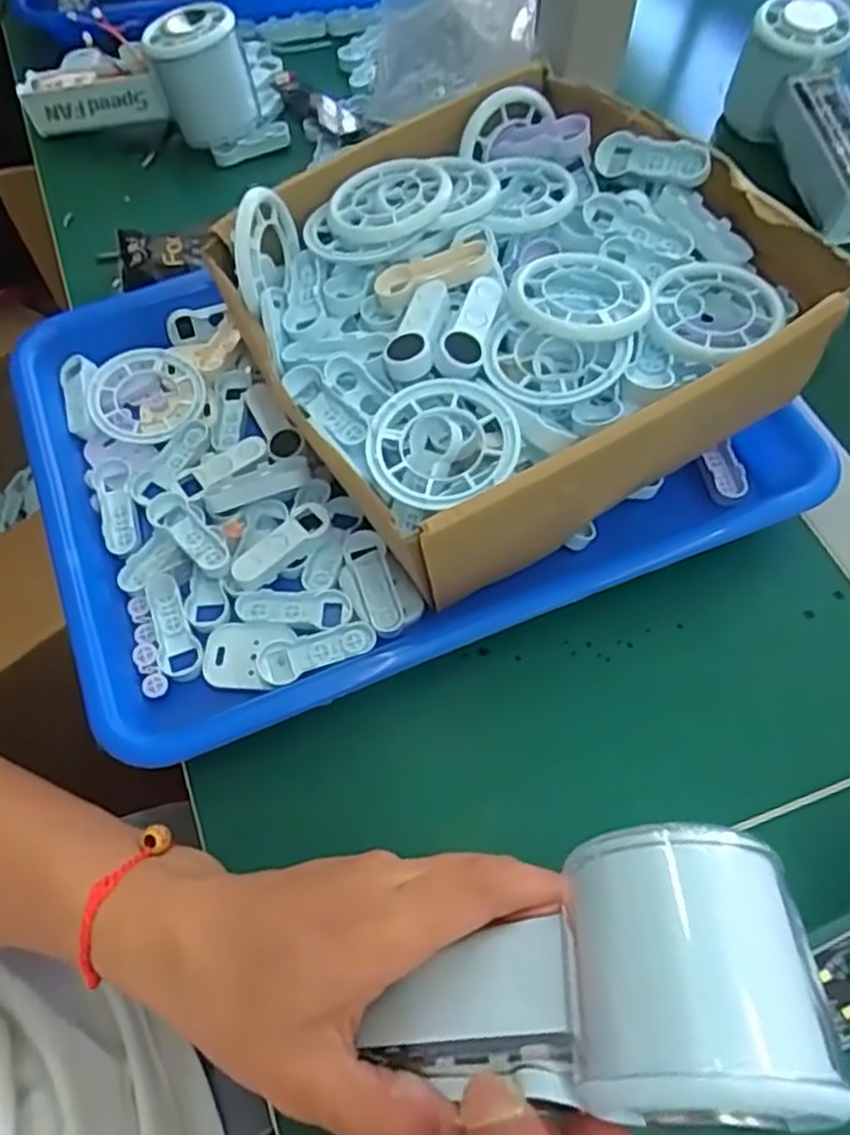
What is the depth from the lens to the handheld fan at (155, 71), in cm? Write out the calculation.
Edge pixels: (30, 123), (247, 63)
True span across the view ≈ 14.4 cm
Span in the image = √((247 − 30)² + (123 − 63)²) = 225 px
Focal length ≈ 750 px
Distance from the camera = focal length × true span / span in the image = 750 × 14.4 / 225 = 48.0 cm
